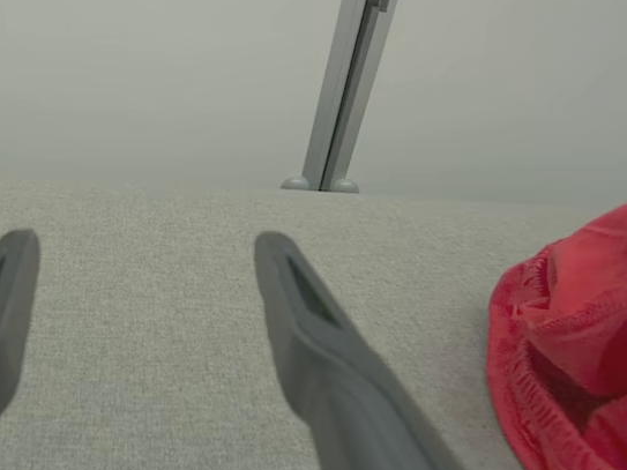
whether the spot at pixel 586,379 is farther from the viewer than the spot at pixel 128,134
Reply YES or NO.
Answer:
NO
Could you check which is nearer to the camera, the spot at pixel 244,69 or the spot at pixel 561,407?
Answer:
the spot at pixel 561,407
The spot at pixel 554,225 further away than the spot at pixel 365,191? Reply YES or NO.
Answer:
NO
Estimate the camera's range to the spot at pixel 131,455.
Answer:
231 mm
